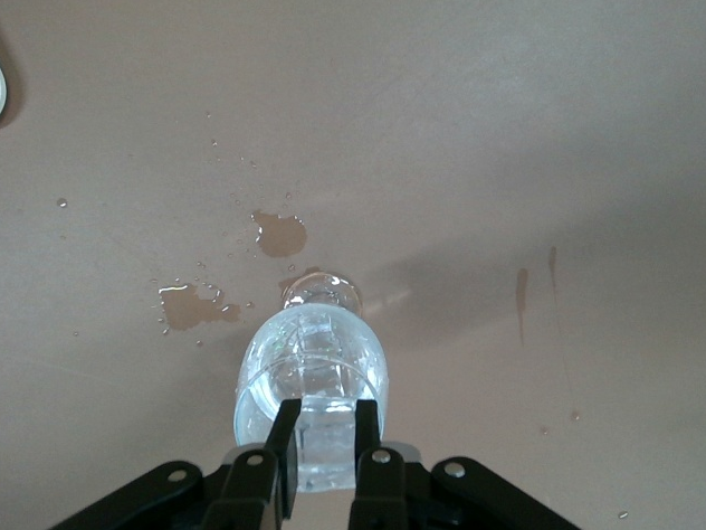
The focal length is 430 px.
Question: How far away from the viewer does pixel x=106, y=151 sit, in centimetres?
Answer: 35.1

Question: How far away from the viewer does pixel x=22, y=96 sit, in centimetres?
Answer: 34.3

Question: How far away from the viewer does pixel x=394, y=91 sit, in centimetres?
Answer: 35.1

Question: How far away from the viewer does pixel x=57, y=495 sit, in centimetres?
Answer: 39.2

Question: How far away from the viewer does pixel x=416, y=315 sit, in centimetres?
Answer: 37.8

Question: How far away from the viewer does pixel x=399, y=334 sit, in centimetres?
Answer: 38.0

